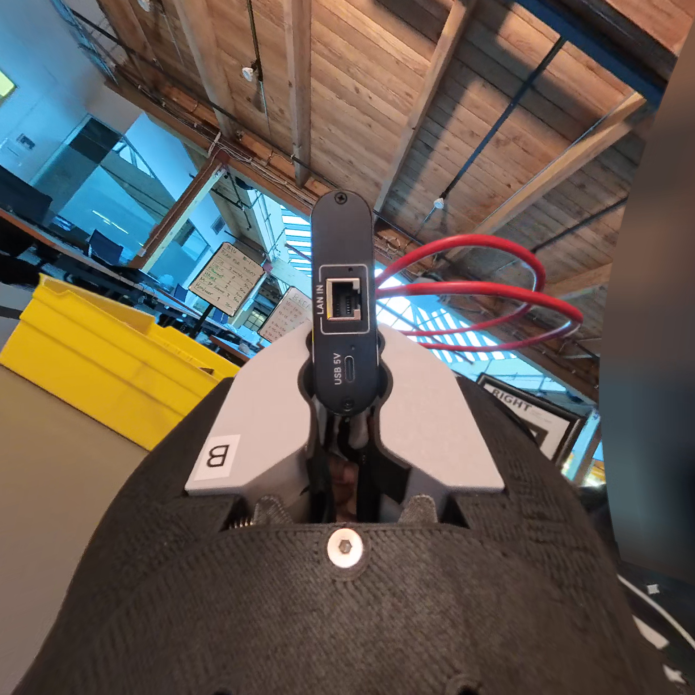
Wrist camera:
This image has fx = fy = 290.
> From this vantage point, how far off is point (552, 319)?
The camera sees point (552, 319) at a depth of 4.21m.
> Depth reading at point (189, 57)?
Point (189, 57) has a depth from the camera of 3.67m.
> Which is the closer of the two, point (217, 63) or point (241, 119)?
For point (217, 63) versus point (241, 119), closer to the camera is point (217, 63).
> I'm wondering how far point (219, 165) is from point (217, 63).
The segment joining point (217, 63) and point (219, 165) has a length of 1.21m.
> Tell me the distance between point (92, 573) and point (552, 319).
distance from point (92, 573) to point (552, 319) is roughly 5.15m
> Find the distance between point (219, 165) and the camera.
Point (219, 165) is at a depth of 4.39m.
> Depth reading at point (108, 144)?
Point (108, 144) sits 4.30m from the camera.
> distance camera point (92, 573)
The estimated depth of point (92, 573) from the camera is 0.05m.
